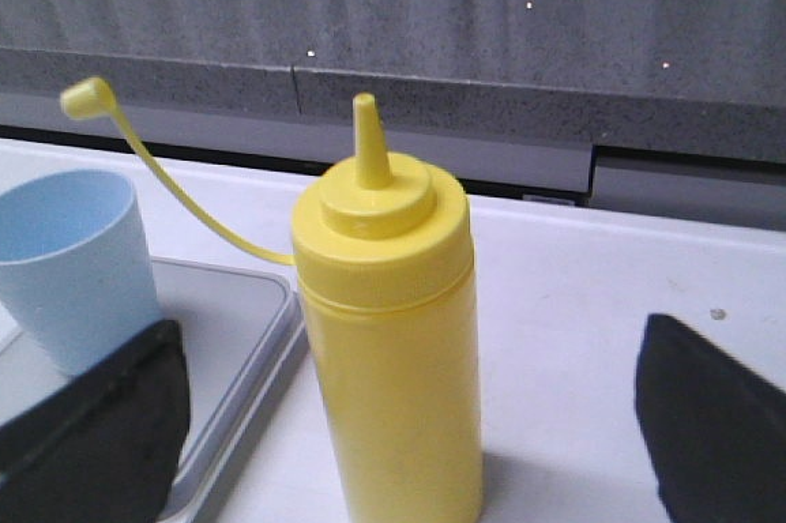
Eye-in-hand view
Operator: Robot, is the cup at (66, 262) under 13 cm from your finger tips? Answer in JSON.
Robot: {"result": false}
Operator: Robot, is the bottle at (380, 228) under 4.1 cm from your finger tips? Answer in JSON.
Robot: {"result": false}
